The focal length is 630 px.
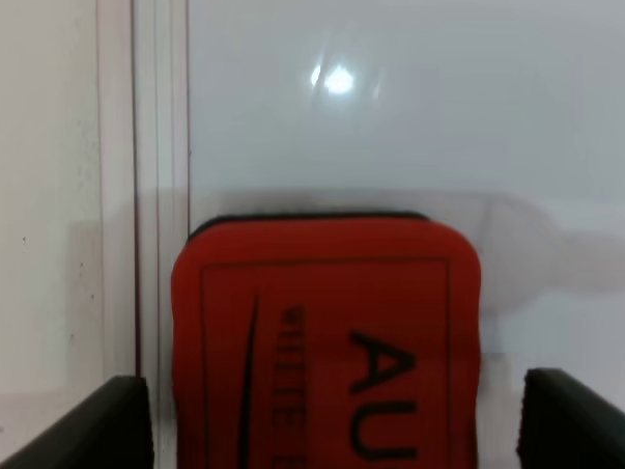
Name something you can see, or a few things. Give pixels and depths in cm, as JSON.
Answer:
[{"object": "eraser", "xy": [322, 351], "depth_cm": 11.3}]

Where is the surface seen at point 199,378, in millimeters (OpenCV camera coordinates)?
(-20, 25, 111)

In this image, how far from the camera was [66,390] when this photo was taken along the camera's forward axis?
12.2 centimetres

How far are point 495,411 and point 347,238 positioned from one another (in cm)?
5.3

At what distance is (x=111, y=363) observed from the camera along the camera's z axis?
122mm

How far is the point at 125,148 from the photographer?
11.9cm

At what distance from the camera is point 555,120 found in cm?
12.5

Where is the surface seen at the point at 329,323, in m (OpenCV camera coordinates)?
(0.003, 0.016, 0.112)

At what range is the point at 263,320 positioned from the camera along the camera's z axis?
11.1cm

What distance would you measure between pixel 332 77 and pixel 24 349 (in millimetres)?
78

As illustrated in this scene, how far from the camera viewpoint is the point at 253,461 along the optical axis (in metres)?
0.113

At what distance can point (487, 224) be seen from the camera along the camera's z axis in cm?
12.7

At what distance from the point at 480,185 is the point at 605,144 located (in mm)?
27

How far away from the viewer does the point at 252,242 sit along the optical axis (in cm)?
11.0

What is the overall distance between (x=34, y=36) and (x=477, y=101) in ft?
0.273
